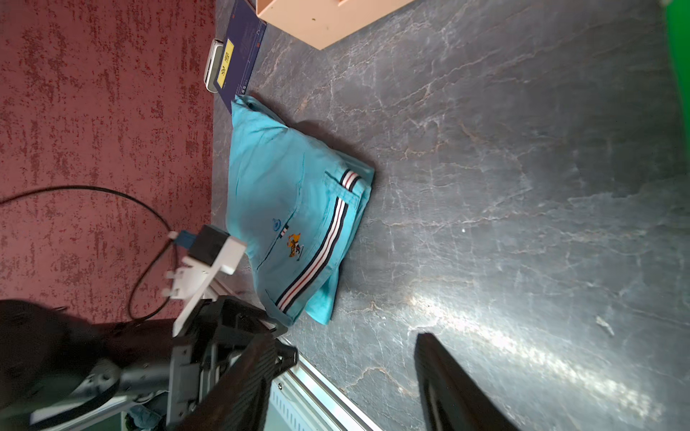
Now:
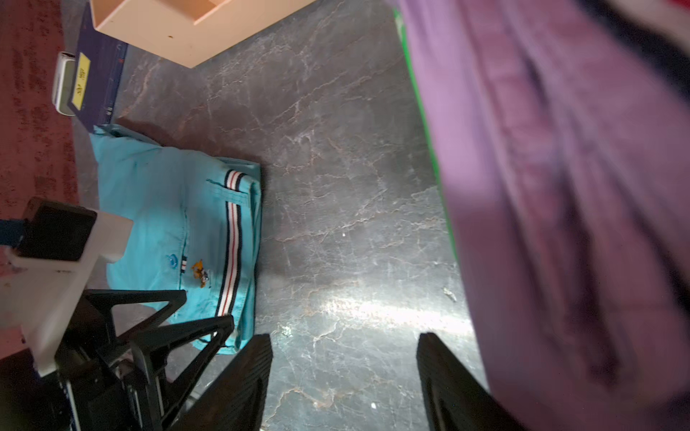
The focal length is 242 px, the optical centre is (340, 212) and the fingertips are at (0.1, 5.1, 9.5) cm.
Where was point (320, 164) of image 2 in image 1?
[447, 151]
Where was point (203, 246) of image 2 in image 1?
[306, 224]
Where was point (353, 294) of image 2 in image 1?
[465, 295]
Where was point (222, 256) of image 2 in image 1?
[320, 239]
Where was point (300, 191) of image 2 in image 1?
[417, 178]
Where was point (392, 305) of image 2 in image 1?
[514, 318]
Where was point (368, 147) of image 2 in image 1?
[514, 138]
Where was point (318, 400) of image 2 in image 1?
[404, 387]
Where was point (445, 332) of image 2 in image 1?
[587, 367]
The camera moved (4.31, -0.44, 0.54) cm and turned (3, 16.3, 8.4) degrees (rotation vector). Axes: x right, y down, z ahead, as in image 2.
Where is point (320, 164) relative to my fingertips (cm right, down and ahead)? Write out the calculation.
In image 1: (447, 151)
Lens distortion: small
Without the rotation = (447, 151) rotated by (-3, -16.3, -8.4) degrees = (363, 159)
Disparity in x = 363 − 320 = 43 px
Pixels from centre = 363 − 340 = 23 px
Depth = (focal length × move right − pixels from centre × move ahead) / disparity = (242 × 4.31 − 23 × 0.54) / 43 = (1043.02 − 12.42) / 43 = 1030.6 / 43 = 24.0 cm
Right of the camera ≈ -1.9 cm
Down from the camera ≈ -4.5 cm
From the fingertips = (right, down, depth) − fingertips = (-1.9, -4.5, 24.0) − (0.1, 5.1, 9.5) = (-2.0, -9.6, 14.5) cm
Between the fingers? no
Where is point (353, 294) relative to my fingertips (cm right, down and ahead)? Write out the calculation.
In image 1: (465, 295)
Lens distortion: small
Without the rotation = (465, 295) rotated by (-3, -16.3, -8.4) degrees = (399, 287)
Disparity in x = 399 − 353 = 46 px
Pixels from centre = 399 − 340 = 59 px
Depth = (focal length × move right − pixels from centre × move ahead) / disparity = (242 × 4.31 − 59 × 0.54) / 46 = (1043.02 − 31.86) / 46 = 1011.16 / 46 = 22.0 cm
Right of the camera ≈ 1.2 cm
Down from the camera ≈ 7.0 cm
From the fingertips = (right, down, depth) − fingertips = (1.2, 7.0, 22.0) − (0.1, 5.1, 9.5) = (1.1, 1.9, 12.5) cm
Between the fingers? no
